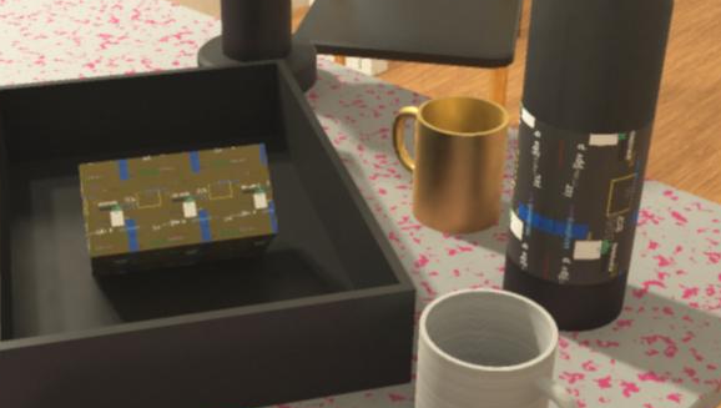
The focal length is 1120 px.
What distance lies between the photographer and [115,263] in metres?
0.797

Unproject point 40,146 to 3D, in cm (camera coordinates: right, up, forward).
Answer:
(-28.3, 5.1, 98.2)

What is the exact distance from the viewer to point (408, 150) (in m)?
1.026

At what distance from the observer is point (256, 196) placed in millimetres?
792

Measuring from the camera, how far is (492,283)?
84.1cm

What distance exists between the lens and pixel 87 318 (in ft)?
2.579

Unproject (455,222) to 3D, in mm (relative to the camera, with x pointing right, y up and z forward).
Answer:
(76, -15, 896)

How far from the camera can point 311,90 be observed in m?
1.137

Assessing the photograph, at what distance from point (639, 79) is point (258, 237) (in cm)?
28.3

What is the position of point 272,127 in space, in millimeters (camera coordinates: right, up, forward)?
(-82, 71, 1038)

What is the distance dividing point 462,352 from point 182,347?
0.175 metres

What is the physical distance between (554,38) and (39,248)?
42.9 cm

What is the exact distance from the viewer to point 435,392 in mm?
645

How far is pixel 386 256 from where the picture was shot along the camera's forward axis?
2.403 feet

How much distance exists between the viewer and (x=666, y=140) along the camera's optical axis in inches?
112.84
